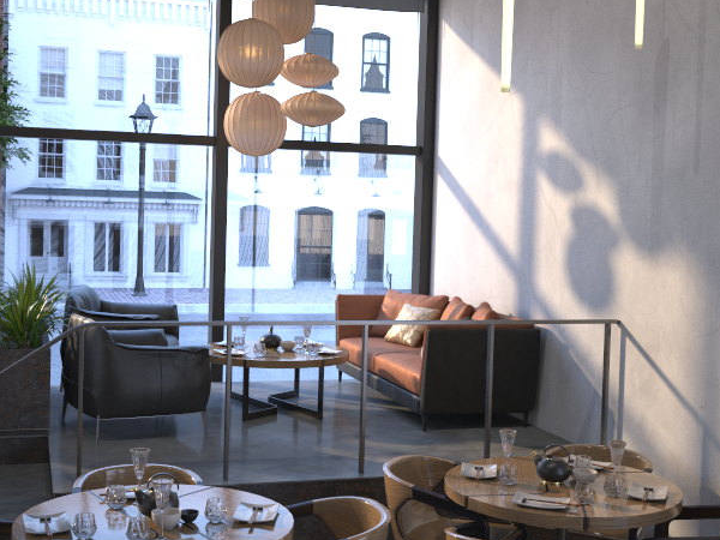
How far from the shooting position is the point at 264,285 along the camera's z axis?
26.5 metres

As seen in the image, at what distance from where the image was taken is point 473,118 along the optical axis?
8498 millimetres

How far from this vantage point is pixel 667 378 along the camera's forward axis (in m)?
5.91

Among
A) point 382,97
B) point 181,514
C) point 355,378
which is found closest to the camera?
point 181,514

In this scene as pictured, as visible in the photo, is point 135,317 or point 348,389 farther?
point 348,389

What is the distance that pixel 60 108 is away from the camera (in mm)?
24731

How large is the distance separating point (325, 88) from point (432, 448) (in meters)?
20.7

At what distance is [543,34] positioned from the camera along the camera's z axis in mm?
7358

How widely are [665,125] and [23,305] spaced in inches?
160

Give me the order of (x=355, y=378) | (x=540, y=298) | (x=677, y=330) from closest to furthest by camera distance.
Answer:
(x=677, y=330) < (x=540, y=298) < (x=355, y=378)

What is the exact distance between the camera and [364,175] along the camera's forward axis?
27.0 metres

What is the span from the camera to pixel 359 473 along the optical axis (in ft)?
19.6

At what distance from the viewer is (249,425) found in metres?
7.17

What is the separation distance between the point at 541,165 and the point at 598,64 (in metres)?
0.94

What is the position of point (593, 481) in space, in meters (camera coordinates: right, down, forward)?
(1.09, 0.99, 4.98)

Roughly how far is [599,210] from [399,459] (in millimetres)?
2213

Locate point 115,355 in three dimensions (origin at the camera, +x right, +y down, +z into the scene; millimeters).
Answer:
(-1485, 521, 6492)

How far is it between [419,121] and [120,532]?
594 centimetres

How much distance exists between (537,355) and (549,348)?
10 centimetres

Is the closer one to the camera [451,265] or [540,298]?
[540,298]

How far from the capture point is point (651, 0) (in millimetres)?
6082

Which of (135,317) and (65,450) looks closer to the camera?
(65,450)

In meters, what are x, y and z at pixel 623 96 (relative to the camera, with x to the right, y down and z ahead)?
(1.58, -1.04, 6.36)
